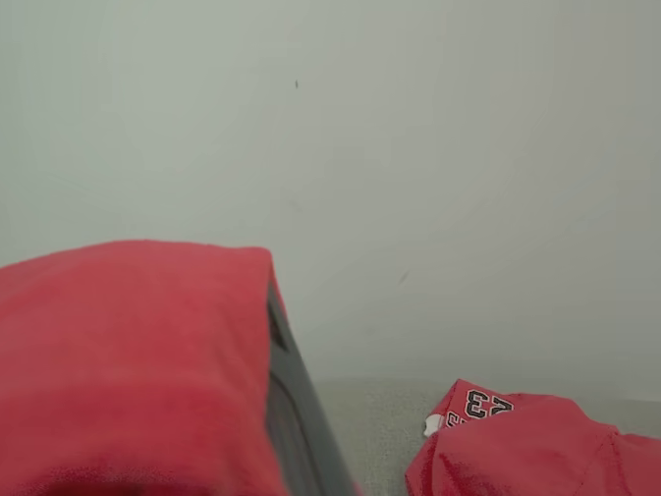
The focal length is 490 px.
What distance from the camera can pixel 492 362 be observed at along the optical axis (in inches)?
28.47

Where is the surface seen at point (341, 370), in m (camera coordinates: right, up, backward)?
(0.012, -0.178, -0.711)

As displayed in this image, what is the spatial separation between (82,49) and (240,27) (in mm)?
191

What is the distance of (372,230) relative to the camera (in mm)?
636

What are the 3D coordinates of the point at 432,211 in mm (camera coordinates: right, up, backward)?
(123, 46, -632)

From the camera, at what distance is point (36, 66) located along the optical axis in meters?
0.524

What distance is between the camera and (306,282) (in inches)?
25.82

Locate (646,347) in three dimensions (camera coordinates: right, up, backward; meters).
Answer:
(0.423, -0.135, -0.725)

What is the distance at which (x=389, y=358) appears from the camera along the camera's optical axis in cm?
71.0

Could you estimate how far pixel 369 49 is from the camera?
555 mm

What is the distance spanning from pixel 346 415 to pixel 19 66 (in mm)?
548

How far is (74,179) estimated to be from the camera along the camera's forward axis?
22.75 inches

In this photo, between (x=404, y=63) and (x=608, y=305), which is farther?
(x=608, y=305)

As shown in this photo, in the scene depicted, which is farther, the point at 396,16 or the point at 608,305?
the point at 608,305

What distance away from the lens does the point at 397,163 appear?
606 millimetres

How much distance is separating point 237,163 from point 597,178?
0.433m

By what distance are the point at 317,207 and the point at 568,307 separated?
1.183ft

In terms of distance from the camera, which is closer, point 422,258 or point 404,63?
point 404,63

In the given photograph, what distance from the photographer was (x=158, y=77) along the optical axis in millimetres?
544

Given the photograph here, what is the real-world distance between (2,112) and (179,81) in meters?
0.236

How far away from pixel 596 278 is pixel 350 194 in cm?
33.8
